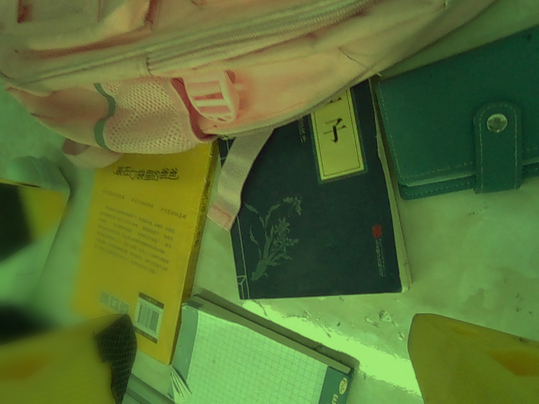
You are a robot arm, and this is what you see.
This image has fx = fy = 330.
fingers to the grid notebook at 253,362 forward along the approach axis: 10.9 cm.
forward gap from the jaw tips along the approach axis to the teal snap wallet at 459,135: 11.9 cm.
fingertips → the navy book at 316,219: 14.1 cm.
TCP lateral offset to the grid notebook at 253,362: Left 1.3 cm.
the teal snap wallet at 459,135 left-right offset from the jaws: Right 10.9 cm.
